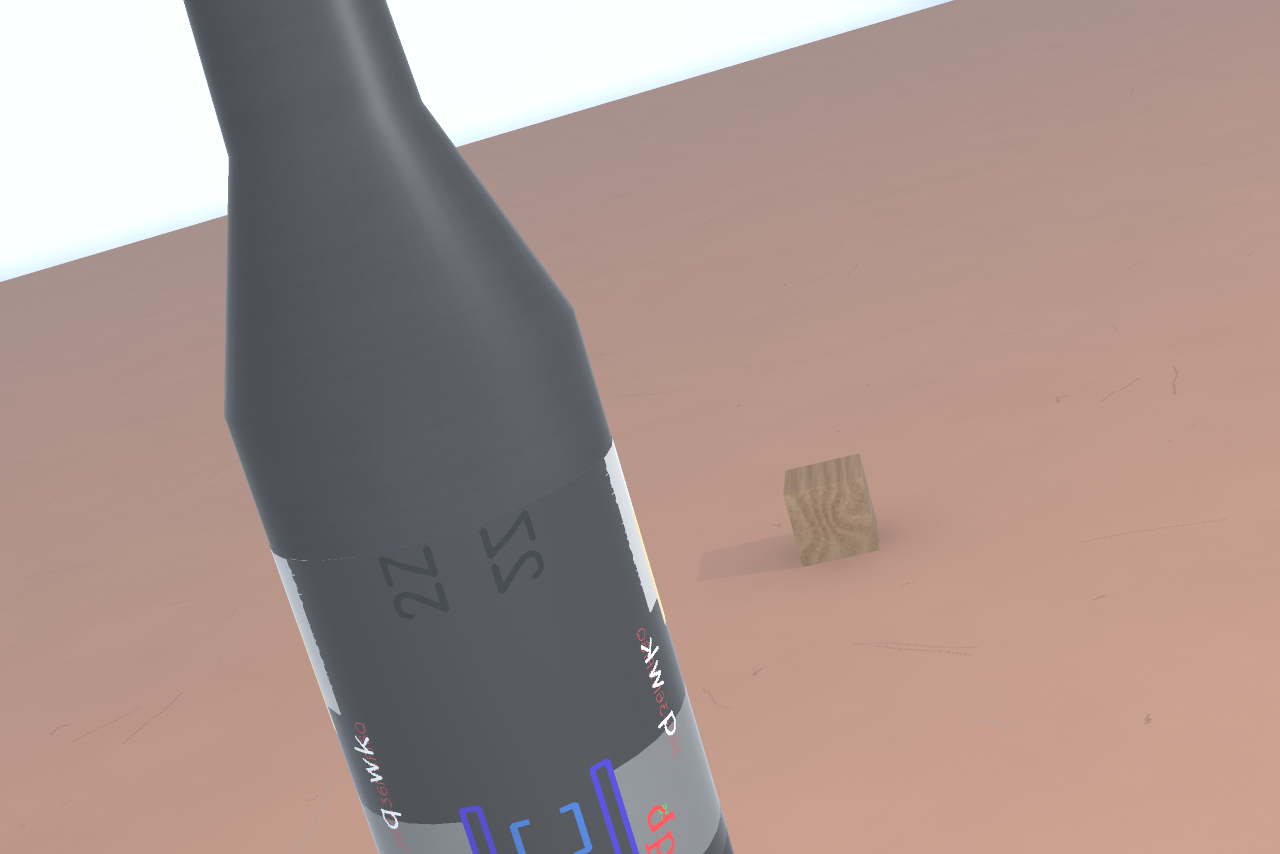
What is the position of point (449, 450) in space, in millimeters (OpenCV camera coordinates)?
(-29, 4, 244)

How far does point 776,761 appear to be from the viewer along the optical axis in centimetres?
39.8

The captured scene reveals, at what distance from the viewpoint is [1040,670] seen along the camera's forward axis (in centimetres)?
40.6

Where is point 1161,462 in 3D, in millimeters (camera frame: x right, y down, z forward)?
(168, 11, 521)

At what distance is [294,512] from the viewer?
0.826ft

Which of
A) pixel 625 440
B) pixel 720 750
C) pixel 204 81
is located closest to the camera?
pixel 720 750

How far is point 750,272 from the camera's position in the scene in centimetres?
105.8

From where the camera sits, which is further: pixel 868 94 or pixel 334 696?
pixel 868 94

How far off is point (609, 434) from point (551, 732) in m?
0.051

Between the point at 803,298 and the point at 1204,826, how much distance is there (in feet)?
2.056

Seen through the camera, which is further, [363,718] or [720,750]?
[720,750]

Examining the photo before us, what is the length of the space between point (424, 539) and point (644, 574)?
44 mm

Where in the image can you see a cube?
[831,510]

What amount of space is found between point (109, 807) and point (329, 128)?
12.29 inches

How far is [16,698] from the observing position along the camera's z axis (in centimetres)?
61.7

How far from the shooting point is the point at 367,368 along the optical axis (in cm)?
24.1

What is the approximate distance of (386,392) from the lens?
0.241 meters

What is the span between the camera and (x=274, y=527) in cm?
25.8
